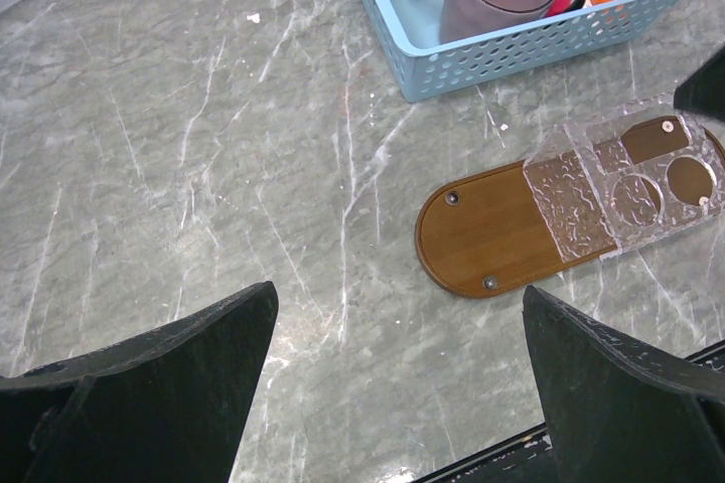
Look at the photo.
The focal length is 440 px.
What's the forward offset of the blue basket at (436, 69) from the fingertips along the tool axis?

10 inches

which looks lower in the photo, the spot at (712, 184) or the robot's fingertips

The robot's fingertips

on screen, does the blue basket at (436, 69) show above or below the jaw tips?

Above

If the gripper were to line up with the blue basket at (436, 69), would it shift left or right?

Right

